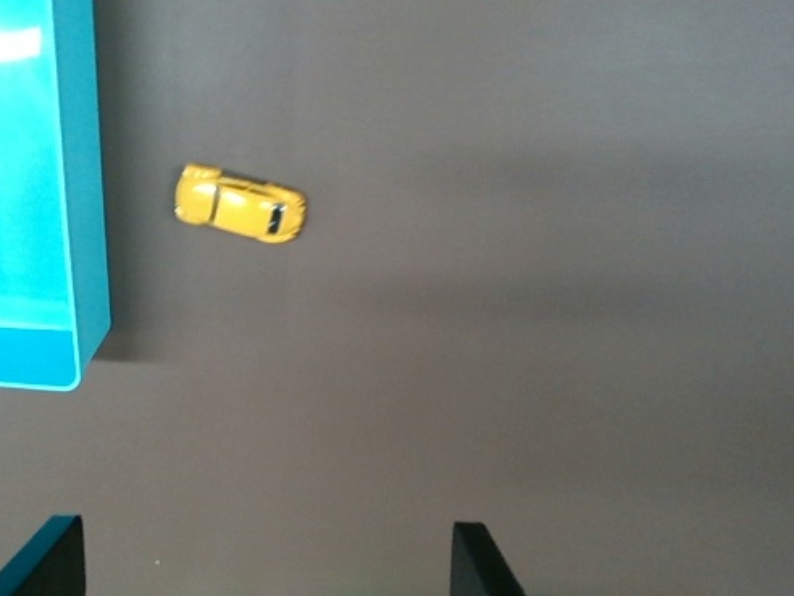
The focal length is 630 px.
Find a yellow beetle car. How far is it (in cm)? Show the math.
Pixel: (242, 207)
Edge pixels: (177, 189), (303, 221)
Span in pixels = sqrt((303 - 177)^2 + (221 - 189)^2) = 130 px
Actual span ≈ 10.7 cm
Distance = focal length * actual span / span in pixels = 630 * 10.7 / 130 = 51.9 cm
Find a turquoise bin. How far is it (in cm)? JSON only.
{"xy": [87, 170], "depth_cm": 49.3}
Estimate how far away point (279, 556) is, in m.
0.651
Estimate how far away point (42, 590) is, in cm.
12.8
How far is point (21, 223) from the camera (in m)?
0.538
